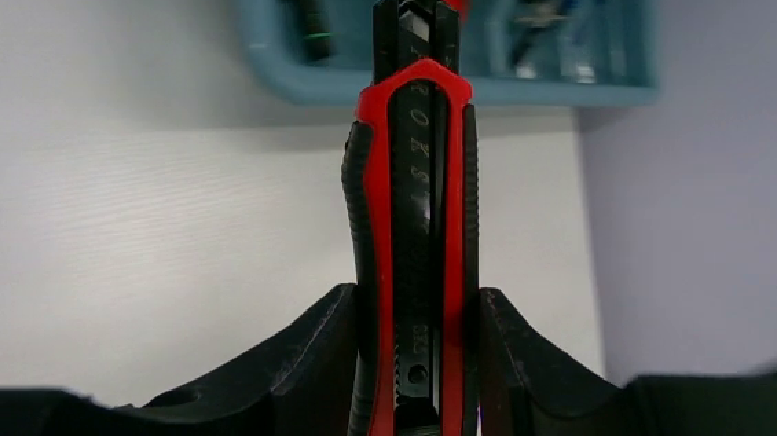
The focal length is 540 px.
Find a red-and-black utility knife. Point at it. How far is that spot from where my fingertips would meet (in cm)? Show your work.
Where the fingertips would meet: at (414, 299), depth ≈ 14.9 cm
Red-and-black utility knife: at (413, 161), depth ≈ 12.4 cm
Ahead = object depth - fingertip depth = 12.4 - 14.9 = -2.5 cm
Right of the fingertips ≈ 0.1 cm
Down from the fingertips ≈ -3.4 cm
Straight-line distance = √(ahead² + right² + down²) = √((-2.5)² + 0.1² + (-3.4)²) = 4.2 cm
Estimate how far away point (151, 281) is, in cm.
28.9
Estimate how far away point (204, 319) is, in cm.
30.9
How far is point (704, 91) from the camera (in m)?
0.601
